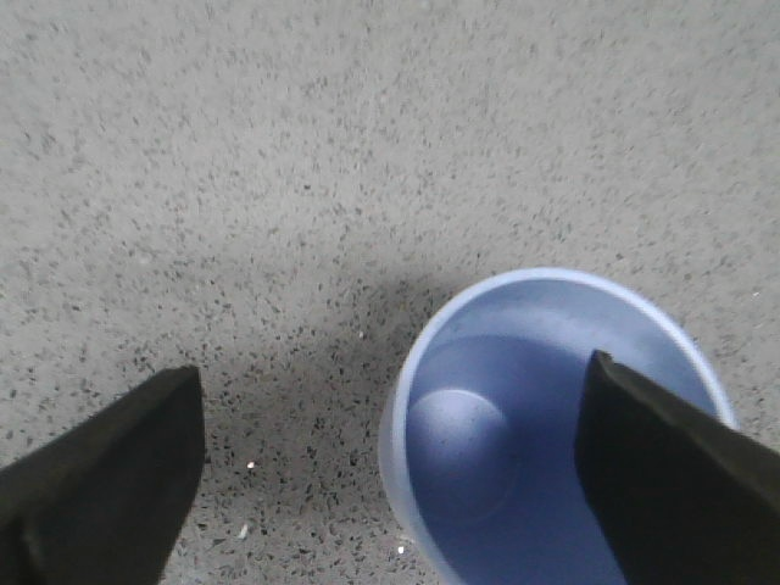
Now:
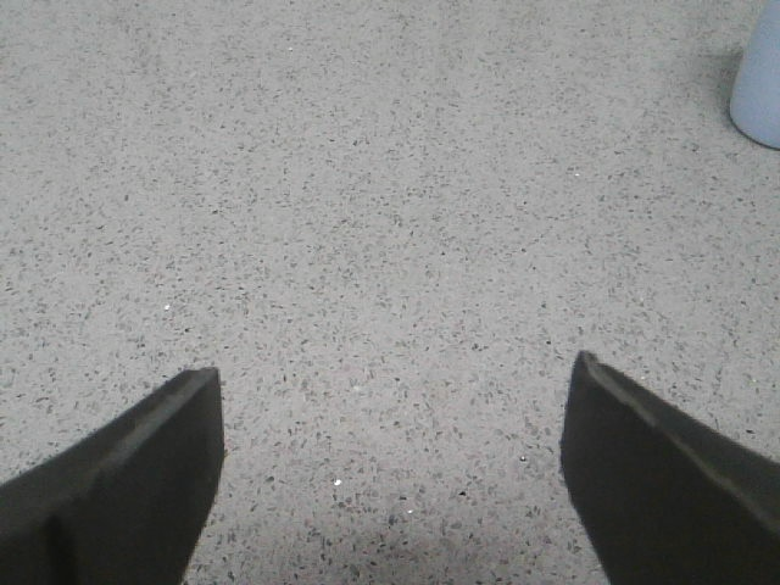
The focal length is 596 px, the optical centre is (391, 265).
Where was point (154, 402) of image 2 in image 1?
on the gripper
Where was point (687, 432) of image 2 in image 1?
on the gripper
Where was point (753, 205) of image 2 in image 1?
out of view
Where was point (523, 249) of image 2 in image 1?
out of view
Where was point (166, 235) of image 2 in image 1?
out of view
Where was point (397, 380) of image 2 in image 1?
out of view
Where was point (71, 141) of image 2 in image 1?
out of view
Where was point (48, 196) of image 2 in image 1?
out of view
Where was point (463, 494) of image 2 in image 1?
out of view
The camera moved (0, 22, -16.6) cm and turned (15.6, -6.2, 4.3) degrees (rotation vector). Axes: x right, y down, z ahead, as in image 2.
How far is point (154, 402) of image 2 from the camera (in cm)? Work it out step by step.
In image 1: it moves with the camera, so can't triangulate
Depth by eye ≈ 9.4 cm
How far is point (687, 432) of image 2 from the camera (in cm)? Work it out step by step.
In image 1: it moves with the camera, so can't triangulate
Depth by eye ≈ 8.2 cm
